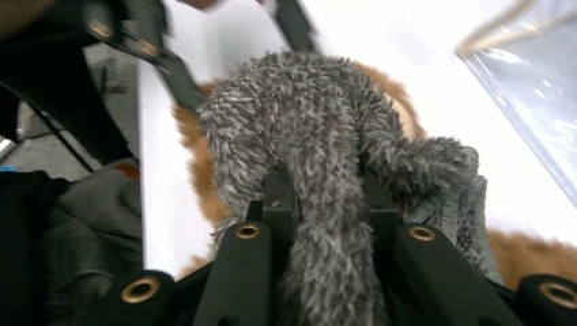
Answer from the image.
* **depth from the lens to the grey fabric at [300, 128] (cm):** 9.1
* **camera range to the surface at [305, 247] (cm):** 7.1
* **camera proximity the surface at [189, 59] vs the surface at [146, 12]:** surface at [146, 12]
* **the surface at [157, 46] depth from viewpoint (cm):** 14.1
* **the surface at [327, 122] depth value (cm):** 8.8
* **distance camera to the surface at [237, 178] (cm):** 9.7
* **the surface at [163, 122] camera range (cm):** 27.8
